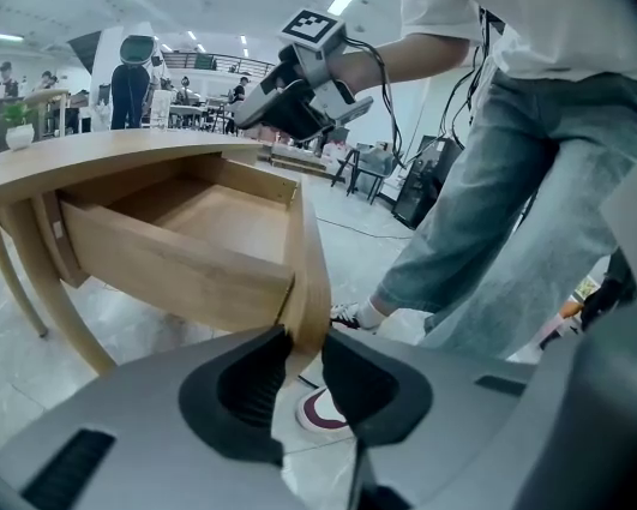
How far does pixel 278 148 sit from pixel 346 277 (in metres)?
3.16

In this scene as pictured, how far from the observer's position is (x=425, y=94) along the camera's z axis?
233.3 centimetres

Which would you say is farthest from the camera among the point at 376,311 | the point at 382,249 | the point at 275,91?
the point at 382,249

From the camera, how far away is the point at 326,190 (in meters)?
2.40

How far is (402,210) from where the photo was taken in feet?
7.10

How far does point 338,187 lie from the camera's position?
109.20 inches

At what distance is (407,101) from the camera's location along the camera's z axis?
103.10 inches

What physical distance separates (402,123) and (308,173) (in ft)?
6.85

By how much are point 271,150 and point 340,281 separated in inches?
126.10

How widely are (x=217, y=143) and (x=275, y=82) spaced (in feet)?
0.58

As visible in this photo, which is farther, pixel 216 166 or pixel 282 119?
pixel 216 166

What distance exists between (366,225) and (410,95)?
124.74 inches

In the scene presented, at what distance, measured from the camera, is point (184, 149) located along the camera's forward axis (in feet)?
0.61

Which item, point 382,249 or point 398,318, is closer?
point 398,318

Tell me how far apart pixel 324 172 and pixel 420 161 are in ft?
5.84

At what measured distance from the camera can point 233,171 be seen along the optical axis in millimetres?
338

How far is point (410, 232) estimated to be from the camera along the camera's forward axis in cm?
191.1

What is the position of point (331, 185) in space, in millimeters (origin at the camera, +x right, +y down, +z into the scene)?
(215, -1078, 2689)

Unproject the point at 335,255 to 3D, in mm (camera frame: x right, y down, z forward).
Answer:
(94, 1, 1012)

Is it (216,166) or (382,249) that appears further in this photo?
(382,249)

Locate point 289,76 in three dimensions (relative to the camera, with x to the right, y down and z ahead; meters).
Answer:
(-0.033, -0.232, 0.170)

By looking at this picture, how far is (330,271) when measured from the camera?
857mm

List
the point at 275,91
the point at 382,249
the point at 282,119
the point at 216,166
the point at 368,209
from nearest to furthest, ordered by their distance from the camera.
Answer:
the point at 275,91, the point at 282,119, the point at 216,166, the point at 382,249, the point at 368,209
